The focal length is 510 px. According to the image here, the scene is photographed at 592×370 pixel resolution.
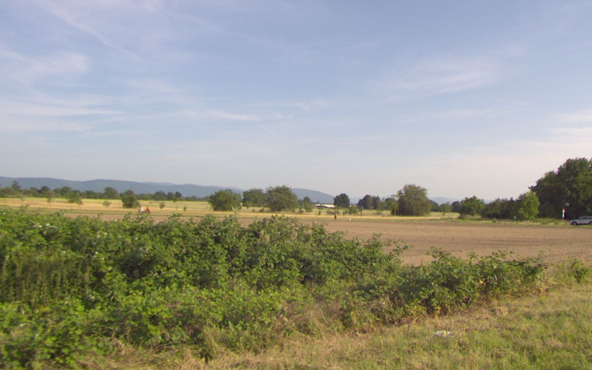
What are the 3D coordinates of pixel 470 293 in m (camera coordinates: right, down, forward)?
(3.62, 2.17, 10.26)

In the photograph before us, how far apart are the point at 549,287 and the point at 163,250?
941 centimetres

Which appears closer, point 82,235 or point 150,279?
point 150,279

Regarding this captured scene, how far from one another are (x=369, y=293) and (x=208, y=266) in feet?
13.3

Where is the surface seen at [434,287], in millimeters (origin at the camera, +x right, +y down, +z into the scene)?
(2520, 1787, 9003)

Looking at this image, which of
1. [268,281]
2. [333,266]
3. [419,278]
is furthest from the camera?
[333,266]

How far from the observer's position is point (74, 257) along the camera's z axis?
11.0 meters

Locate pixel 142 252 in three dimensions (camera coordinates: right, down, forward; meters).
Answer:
(-3.34, 1.45, 11.32)

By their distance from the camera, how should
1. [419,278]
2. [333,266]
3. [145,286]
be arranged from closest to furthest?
1. [419,278]
2. [145,286]
3. [333,266]

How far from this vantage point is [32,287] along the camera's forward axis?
10364mm

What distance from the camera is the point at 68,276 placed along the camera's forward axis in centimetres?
1118

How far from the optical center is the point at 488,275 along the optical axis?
10325 mm

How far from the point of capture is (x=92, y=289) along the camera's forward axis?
11.1 meters

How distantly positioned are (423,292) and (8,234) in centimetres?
1205

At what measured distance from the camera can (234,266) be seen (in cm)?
1205

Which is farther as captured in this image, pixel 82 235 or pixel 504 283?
pixel 82 235

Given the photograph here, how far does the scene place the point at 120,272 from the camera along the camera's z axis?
11.4 metres

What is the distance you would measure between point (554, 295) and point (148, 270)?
8.68 m

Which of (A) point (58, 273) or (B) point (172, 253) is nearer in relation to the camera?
(A) point (58, 273)

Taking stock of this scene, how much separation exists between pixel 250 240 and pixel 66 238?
500 cm

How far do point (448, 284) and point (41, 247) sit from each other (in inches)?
391

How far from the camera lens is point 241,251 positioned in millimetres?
12419

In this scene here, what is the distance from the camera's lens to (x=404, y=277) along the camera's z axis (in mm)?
11442
